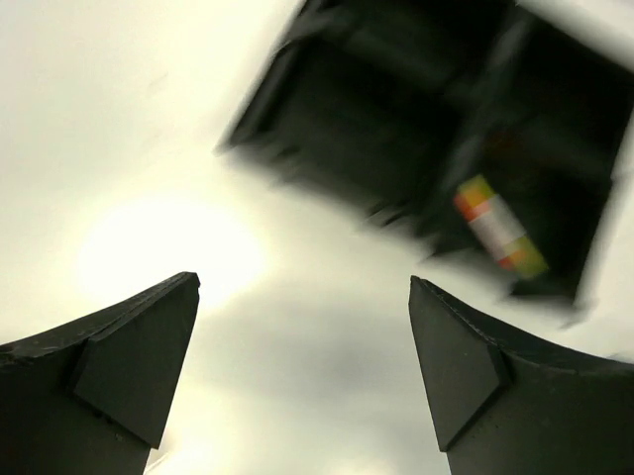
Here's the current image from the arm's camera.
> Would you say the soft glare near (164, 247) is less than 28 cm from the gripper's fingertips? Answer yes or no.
Yes
